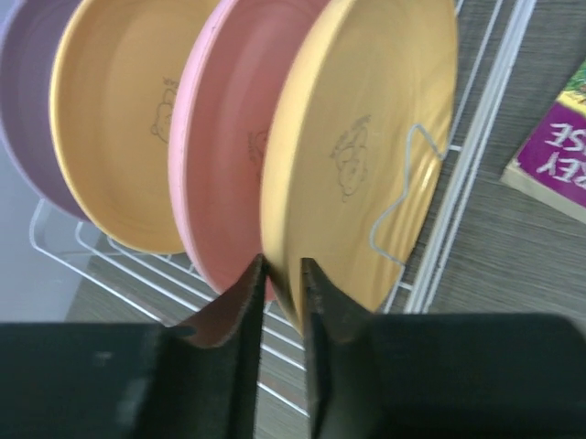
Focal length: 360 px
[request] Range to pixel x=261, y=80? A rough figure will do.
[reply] It's 7 in away.
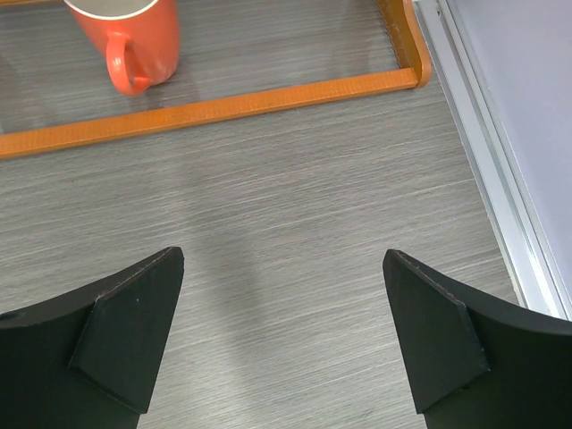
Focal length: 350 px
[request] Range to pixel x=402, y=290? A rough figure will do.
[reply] It's 5 in away.
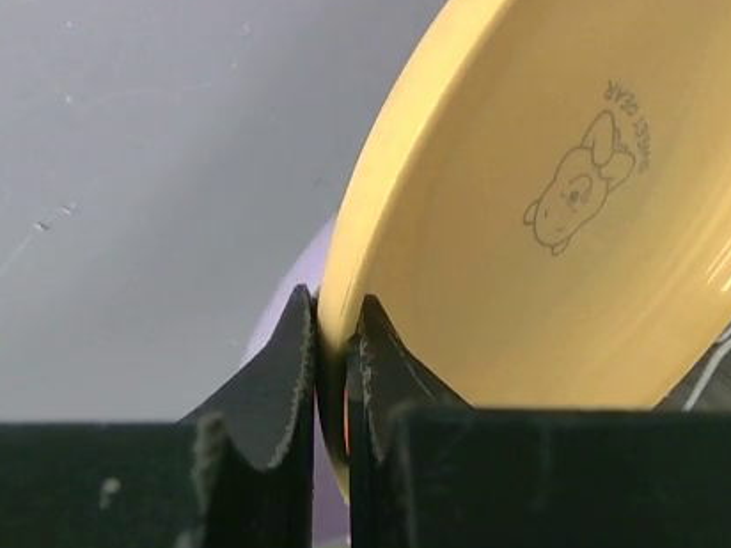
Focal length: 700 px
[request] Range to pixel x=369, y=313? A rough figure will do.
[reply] It's 5 in away.
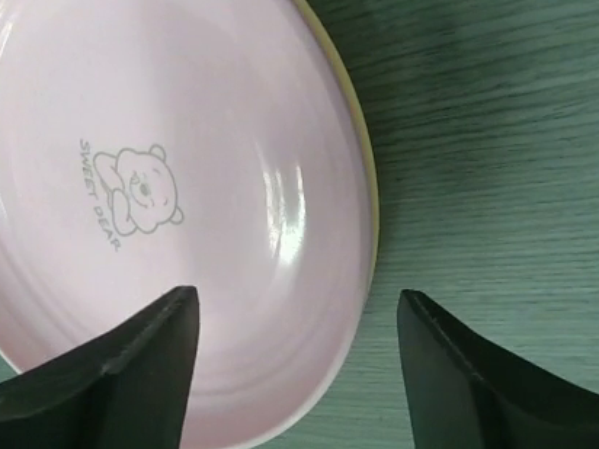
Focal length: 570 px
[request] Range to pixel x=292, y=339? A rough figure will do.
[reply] It's 8 in away.
